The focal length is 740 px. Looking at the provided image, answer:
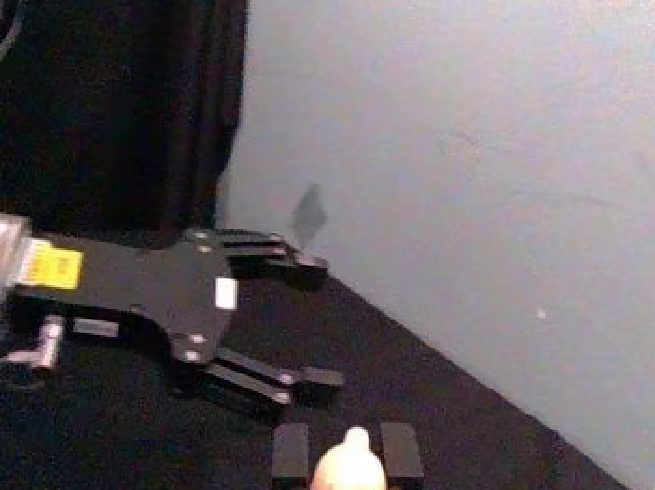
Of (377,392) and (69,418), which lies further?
(377,392)

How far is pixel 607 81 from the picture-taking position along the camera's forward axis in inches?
19.46

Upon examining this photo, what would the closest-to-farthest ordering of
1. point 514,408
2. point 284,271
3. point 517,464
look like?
point 284,271, point 517,464, point 514,408

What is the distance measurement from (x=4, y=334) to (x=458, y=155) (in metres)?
0.408

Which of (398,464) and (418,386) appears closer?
(398,464)

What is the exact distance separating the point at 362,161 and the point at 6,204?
465mm

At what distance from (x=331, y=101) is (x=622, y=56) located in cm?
34.9

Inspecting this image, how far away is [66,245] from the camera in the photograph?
1.095 ft

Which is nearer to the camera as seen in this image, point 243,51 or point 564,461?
point 564,461

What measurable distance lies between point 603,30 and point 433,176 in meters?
0.196

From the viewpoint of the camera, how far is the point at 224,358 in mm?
317

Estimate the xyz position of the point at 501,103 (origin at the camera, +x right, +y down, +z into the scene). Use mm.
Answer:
(136, -111, 574)

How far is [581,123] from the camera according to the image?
1.685ft

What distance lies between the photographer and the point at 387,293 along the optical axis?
708 mm

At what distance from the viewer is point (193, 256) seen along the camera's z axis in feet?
1.164

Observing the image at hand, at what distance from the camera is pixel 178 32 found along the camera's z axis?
901 mm

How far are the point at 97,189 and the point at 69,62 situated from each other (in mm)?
166

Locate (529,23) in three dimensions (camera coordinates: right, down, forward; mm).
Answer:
(151, -167, 547)

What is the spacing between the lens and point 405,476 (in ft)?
0.482

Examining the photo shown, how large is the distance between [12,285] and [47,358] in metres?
0.036

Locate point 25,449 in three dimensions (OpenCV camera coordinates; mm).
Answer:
(-176, 119, 426)

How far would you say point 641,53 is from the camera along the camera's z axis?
47.2 cm

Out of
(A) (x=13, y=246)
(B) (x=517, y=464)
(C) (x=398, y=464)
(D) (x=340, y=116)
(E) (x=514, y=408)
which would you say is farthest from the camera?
(D) (x=340, y=116)
